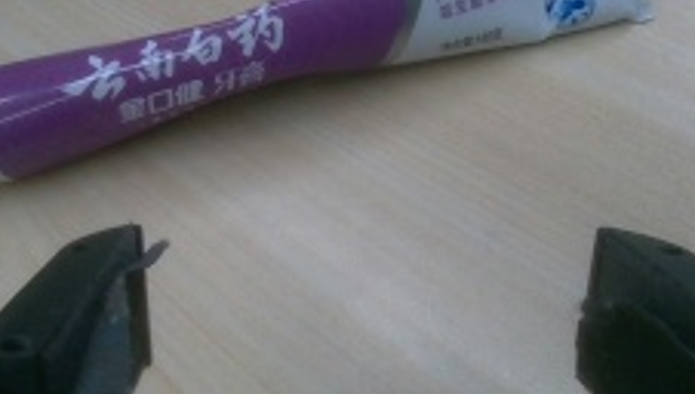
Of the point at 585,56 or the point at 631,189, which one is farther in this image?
the point at 585,56

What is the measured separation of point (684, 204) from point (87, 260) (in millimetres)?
130

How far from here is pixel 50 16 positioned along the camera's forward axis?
22.3 cm

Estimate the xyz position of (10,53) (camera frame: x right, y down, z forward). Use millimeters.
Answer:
(-111, -47, 214)

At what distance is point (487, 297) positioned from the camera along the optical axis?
14.7 cm

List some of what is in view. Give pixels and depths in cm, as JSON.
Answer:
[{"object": "tube", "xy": [269, 50], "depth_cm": 16.0}]

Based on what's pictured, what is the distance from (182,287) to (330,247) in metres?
0.037

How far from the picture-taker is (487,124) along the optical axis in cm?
17.4

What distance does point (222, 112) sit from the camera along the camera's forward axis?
7.39 inches

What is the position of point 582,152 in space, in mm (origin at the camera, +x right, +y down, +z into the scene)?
(56, -11, 166)

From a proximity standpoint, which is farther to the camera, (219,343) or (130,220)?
(130,220)

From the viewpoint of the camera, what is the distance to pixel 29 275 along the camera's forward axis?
162mm

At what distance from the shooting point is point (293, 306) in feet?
0.496

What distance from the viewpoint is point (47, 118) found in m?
0.160

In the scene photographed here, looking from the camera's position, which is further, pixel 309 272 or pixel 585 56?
pixel 585 56

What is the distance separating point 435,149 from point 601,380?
86 millimetres

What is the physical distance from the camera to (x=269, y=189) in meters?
0.171

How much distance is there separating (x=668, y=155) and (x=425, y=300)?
0.224 ft
